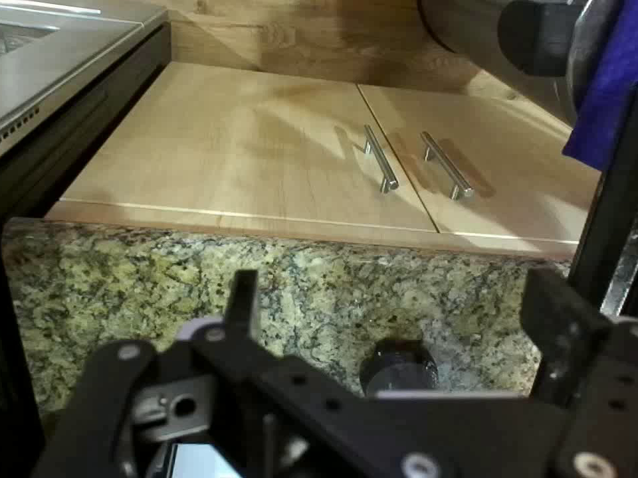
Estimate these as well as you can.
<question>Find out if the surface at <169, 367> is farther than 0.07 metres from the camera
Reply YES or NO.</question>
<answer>YES</answer>
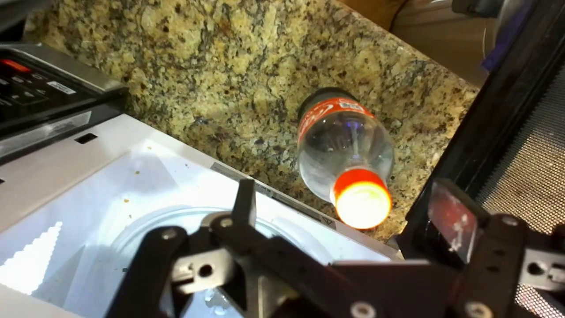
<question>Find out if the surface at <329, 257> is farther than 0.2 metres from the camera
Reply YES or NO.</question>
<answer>YES</answer>
